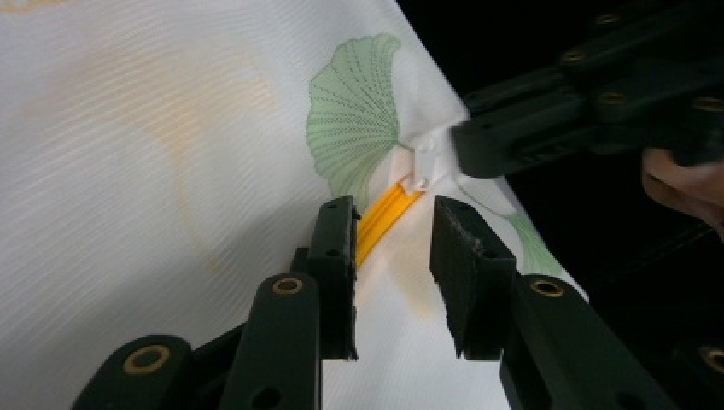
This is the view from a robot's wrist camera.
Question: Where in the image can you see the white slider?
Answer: (422, 166)

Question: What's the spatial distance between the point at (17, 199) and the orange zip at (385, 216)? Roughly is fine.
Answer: 9 centimeters

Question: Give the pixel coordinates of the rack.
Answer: I can't answer that: there isn't a rack in the photo.

